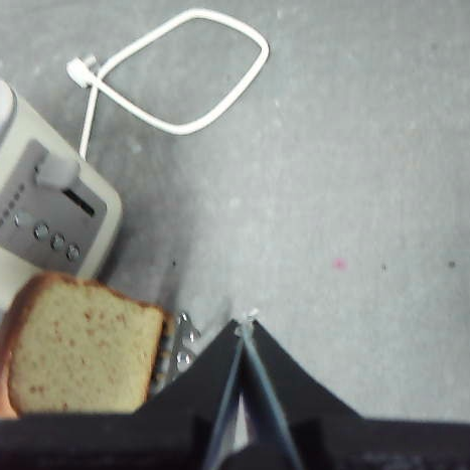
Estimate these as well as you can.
Measured from the fingertips, the button at 58,239 is 0.289 meters away.
The lateral shift required before the jaws line up with the toaster is 0.171 meters to the left.
The forward distance from the fingertips along the gripper's axis to the toaster is 0.204 meters.
